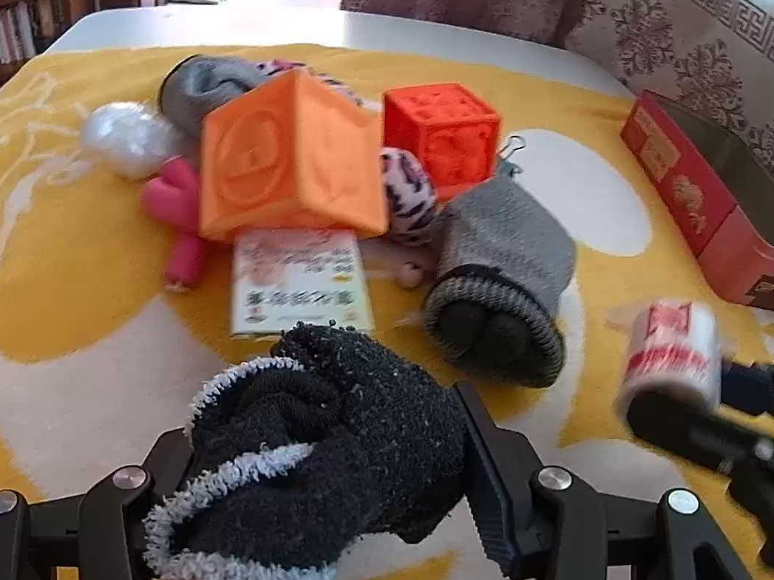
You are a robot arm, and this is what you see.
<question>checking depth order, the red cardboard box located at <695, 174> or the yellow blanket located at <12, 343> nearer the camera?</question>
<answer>the yellow blanket</answer>
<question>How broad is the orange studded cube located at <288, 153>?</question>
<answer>7 cm</answer>
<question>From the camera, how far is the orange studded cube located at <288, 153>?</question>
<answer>15 cm</answer>
